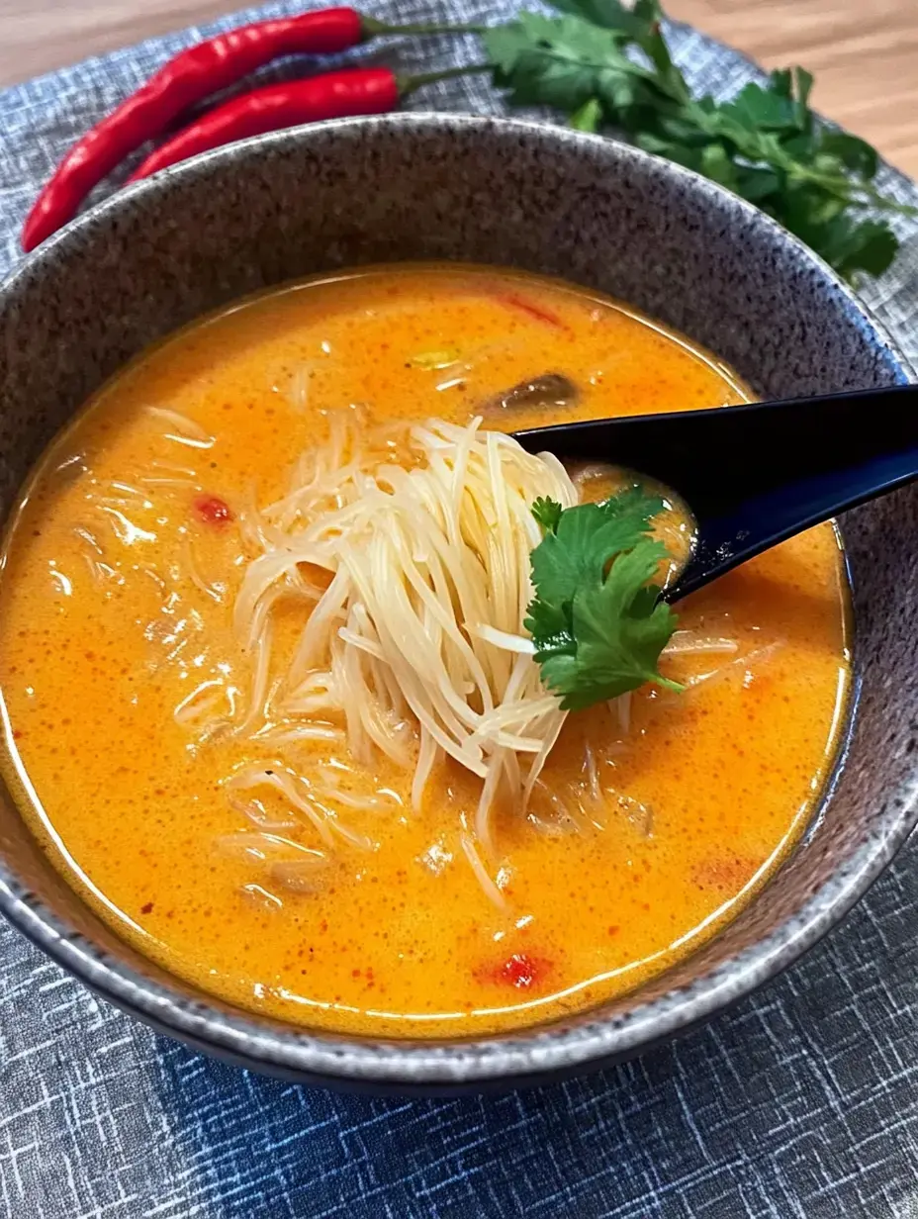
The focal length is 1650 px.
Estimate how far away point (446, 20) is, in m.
0.43
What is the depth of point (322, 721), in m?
0.31
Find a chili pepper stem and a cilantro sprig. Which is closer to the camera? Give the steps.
Chili pepper stem: at (411, 28), depth ≈ 41.8 cm
Cilantro sprig: at (598, 600), depth ≈ 29.7 cm
Depths: 29.7 < 41.8
Closer: cilantro sprig
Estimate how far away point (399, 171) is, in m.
0.35
